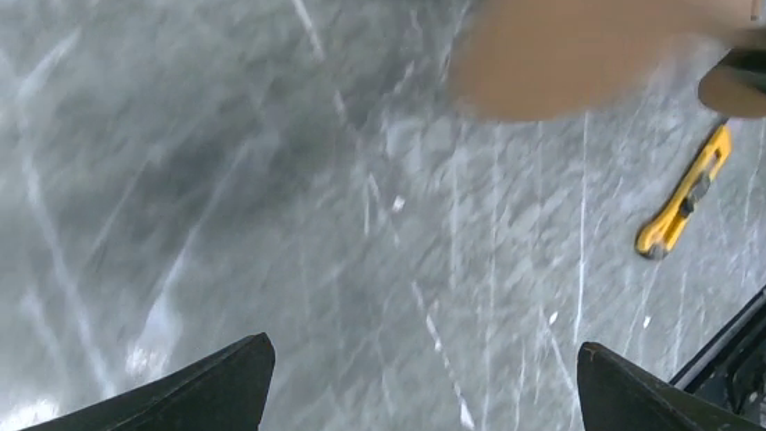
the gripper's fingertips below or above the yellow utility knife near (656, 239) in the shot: below
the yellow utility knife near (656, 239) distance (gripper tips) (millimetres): 300
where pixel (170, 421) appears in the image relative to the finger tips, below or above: below
